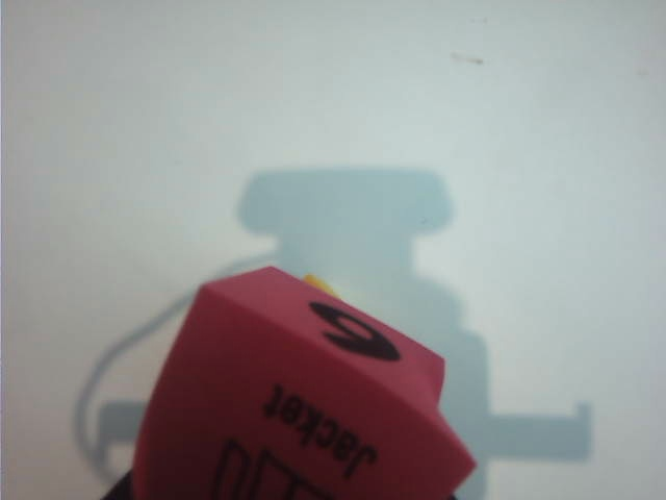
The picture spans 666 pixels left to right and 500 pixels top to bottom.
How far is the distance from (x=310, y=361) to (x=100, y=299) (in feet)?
0.51

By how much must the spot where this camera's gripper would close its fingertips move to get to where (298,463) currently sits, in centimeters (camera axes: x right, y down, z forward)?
(0.3, -0.4, -2.3)

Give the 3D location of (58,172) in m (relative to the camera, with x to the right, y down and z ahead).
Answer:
(-0.122, -0.033, 0.206)

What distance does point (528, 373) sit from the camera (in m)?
0.18

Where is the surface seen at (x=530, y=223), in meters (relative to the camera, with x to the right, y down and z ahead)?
(0.075, -0.010, 0.185)

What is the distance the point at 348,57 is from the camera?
0.659 ft

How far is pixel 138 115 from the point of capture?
20.6 cm

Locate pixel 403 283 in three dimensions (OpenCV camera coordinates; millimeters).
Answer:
(25, 14, 187)

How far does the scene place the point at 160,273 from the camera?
0.20 meters

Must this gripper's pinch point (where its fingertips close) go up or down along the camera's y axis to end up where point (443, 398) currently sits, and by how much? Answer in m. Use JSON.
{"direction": "down", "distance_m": 0.020}

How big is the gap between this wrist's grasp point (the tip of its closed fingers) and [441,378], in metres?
0.09

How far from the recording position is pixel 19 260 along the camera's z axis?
0.20 metres

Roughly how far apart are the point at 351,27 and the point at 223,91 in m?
0.06

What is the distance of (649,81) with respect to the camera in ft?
0.62

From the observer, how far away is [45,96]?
21.2 centimetres

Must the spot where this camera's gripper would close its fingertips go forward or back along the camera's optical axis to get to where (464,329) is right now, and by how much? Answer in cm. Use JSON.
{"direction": "forward", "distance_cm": 8.7}

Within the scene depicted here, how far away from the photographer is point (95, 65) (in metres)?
0.21

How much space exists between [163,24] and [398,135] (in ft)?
0.38

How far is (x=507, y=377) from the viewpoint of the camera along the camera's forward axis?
7.05 inches

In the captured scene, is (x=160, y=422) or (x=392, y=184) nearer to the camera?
(x=160, y=422)

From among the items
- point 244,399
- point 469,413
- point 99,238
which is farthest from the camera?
point 99,238

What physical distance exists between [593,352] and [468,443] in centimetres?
5.8

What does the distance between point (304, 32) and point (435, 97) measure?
0.207 ft

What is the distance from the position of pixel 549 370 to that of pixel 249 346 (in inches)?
5.62

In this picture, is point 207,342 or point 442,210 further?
point 442,210

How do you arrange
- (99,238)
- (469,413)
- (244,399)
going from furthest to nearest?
(99,238)
(469,413)
(244,399)

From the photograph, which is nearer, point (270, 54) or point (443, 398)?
point (443, 398)
